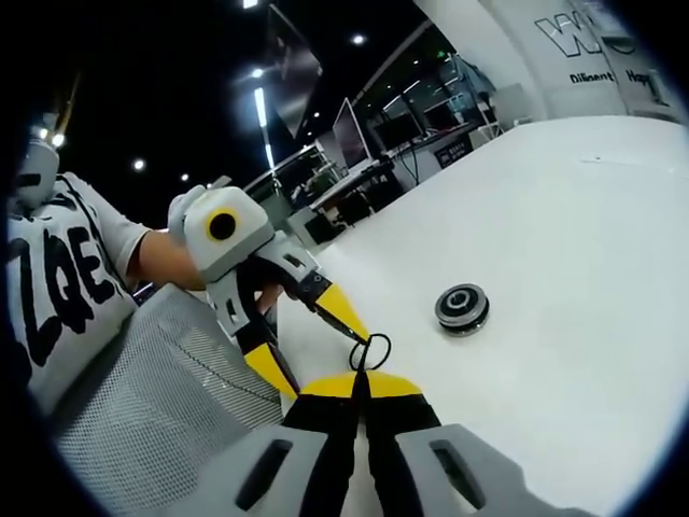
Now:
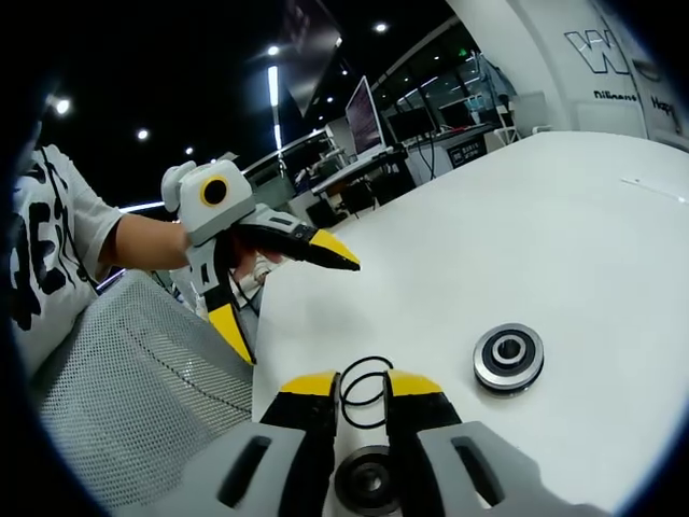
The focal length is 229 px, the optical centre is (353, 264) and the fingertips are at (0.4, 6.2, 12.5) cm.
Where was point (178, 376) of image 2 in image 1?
[215, 370]
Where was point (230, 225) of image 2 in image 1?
[247, 257]
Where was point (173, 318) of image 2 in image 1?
[207, 323]
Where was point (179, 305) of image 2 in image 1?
[210, 313]
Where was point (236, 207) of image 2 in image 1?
[248, 239]
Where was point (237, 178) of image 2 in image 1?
[245, 208]
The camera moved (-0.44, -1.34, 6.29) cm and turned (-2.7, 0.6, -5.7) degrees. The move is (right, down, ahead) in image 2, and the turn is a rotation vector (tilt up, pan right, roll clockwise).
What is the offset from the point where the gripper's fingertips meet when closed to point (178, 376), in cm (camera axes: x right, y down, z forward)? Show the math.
Same point in image 1: (215, 370)
Lens distortion: too large to triangulate
Depth ≈ 14.6 cm
Right of the camera ≈ -16.4 cm
Down from the camera ≈ 10.4 cm
Offset = (right, down, depth) - fingertips = (-16.4, 10.4, 14.6) - (0.4, 6.2, 12.5) = (-16.8, 4.2, 2.1) cm
Would the fingertips close on that exact spot? no
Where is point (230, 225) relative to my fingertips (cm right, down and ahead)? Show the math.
Same point in image 1: (247, 257)
Lens distortion: too large to triangulate
Depth ≈ 20.0 cm
Right of the camera ≈ -12.1 cm
Down from the camera ≈ -3.9 cm
Offset = (right, down, depth) - fingertips = (-12.1, -3.9, 20.0) - (0.4, 6.2, 12.5) = (-12.5, -10.1, 7.5) cm
Would the fingertips close on that exact spot? no
